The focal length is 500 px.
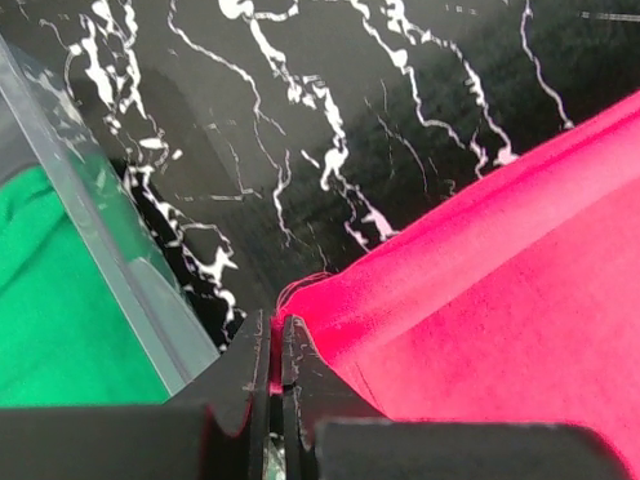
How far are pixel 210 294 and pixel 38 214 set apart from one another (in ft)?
0.331

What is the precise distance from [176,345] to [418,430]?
0.163 metres

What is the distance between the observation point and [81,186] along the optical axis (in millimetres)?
189

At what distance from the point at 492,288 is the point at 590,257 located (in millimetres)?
44

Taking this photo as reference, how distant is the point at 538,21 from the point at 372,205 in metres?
0.110

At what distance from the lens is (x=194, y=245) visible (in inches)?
10.77

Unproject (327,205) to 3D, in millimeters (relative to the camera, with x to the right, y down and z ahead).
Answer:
(3, -17, 258)

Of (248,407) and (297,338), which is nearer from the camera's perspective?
(248,407)

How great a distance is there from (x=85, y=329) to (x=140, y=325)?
10.3cm

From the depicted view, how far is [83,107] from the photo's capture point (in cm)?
28.2

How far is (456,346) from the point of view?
24.5 cm

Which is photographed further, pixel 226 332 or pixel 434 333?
pixel 226 332

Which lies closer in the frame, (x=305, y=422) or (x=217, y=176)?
(x=305, y=422)

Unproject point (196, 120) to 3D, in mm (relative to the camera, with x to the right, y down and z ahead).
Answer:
(-66, -64, 269)

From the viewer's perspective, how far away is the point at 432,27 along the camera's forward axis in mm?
244

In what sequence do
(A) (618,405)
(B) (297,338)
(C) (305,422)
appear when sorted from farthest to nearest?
1. (A) (618,405)
2. (B) (297,338)
3. (C) (305,422)

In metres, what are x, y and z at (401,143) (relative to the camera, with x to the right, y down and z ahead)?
(0.039, -0.046, 0.250)

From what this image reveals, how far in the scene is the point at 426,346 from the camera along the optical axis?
0.810 ft

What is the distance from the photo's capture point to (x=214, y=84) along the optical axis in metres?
0.266

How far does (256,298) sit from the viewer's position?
0.880 ft

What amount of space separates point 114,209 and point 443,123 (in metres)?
0.167

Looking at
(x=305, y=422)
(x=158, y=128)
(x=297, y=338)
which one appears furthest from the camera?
(x=158, y=128)

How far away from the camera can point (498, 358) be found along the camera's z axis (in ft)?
0.798
